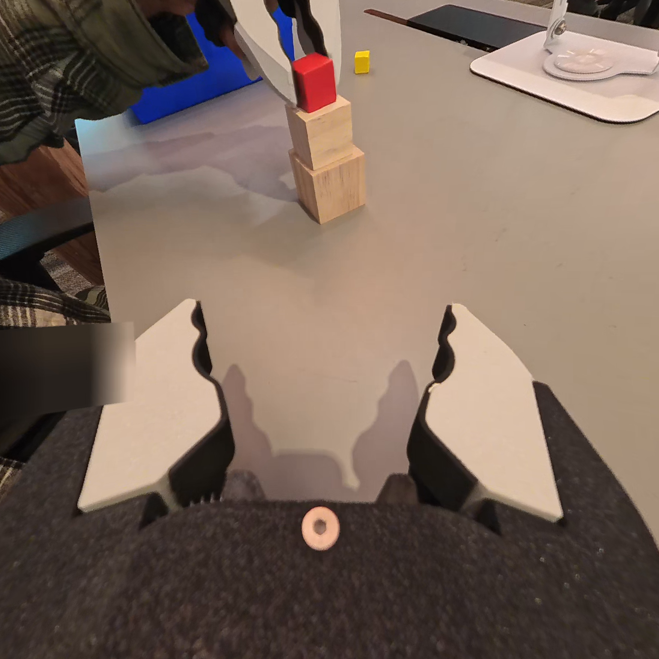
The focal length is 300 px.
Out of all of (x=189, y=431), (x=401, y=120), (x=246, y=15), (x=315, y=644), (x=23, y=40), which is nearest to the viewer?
(x=315, y=644)

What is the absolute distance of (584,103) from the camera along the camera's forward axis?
0.330 meters

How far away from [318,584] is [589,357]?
226mm

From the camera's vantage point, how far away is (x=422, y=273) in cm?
24.5

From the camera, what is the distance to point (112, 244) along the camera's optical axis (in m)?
0.309

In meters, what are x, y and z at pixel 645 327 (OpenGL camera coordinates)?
(0.206, 0.002, -0.202)

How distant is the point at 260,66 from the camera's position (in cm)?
20.0

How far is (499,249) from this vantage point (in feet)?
0.813

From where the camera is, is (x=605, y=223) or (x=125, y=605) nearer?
(x=125, y=605)

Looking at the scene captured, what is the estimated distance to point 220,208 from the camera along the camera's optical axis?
0.319 meters

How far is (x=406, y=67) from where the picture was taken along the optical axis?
1.430 ft

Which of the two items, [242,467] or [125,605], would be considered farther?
[242,467]

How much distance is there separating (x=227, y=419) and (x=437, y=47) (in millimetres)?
629

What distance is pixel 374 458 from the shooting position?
18.1 centimetres

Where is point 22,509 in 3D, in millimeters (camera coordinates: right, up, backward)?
(-55, -32, -54)

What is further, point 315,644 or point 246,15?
point 246,15

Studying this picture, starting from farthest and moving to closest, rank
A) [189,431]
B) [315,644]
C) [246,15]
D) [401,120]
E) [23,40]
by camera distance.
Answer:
[401,120] → [23,40] → [246,15] → [189,431] → [315,644]

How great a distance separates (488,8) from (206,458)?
31.57 inches

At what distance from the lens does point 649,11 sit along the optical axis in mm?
1300

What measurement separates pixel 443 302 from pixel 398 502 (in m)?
0.194

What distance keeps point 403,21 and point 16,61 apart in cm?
60.4

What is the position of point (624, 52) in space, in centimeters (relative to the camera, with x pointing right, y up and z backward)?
(36.7, 34.7, -37.4)

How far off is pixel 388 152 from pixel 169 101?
350mm
